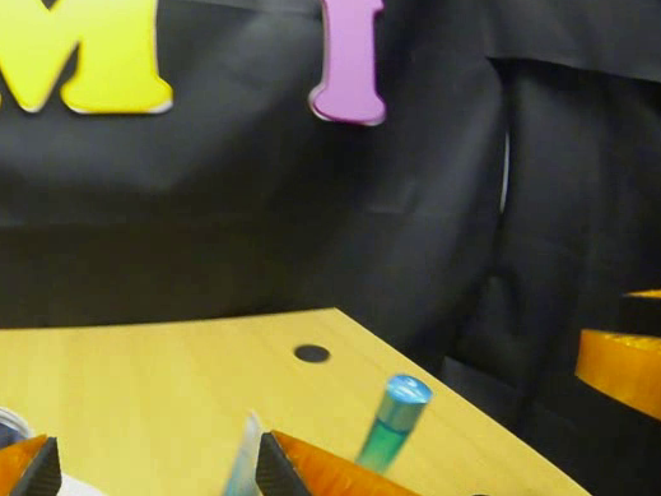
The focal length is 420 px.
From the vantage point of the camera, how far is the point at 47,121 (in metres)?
0.363

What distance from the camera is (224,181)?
0.497 meters

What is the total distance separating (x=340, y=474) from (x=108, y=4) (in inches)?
21.86

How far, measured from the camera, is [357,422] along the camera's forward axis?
1.249 feet

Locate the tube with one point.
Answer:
(240, 478)

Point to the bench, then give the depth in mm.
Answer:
[145,379], 378 mm

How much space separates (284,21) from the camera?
48.6 cm

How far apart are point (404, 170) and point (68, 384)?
1.899ft

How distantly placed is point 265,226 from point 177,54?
28.3 centimetres

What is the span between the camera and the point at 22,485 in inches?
2.75

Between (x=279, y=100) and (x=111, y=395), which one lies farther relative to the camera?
(x=279, y=100)

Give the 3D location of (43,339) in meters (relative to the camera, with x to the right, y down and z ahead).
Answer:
(-0.350, 0.134, 0.399)

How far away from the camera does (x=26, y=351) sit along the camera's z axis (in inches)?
14.37

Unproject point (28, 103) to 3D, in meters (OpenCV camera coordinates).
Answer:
(-0.328, -0.204, 0.345)

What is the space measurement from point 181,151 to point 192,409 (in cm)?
34.0

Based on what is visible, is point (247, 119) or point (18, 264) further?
point (247, 119)

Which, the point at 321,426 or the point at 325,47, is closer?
the point at 321,426

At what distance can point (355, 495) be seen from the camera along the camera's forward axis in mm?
99

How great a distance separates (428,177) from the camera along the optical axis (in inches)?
25.83
